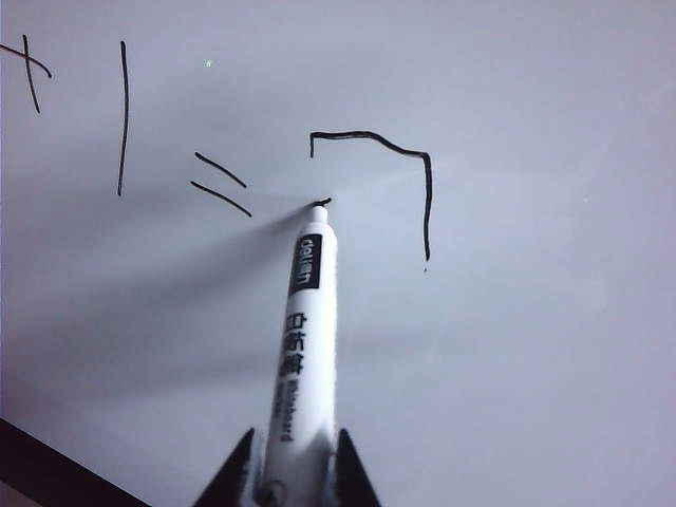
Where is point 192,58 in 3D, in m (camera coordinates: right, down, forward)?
(-0.056, -0.072, 0.179)

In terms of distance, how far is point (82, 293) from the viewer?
0.276 m

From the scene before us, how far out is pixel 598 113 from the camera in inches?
5.54

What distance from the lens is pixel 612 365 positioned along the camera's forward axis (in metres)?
0.177

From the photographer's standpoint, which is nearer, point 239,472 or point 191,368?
point 239,472

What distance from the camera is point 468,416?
0.215m

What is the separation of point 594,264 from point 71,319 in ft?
0.932

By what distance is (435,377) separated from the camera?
0.692 feet

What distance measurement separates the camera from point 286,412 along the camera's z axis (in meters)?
0.105

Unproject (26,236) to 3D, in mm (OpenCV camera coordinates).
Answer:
(-176, -9, 268)

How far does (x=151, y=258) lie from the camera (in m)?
0.240

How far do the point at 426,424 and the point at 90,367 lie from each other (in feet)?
0.724

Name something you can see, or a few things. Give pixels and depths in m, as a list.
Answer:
- math problem (121, 117): 0.204 m
- marker pen (307, 338): 0.122 m
- angular black stroke (392, 147): 0.168 m

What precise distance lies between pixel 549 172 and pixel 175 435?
0.920 feet

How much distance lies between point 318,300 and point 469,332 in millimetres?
84

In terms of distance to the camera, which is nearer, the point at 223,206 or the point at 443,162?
the point at 443,162

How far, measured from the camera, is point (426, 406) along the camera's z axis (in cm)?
22.1

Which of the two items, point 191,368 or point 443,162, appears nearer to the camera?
point 443,162
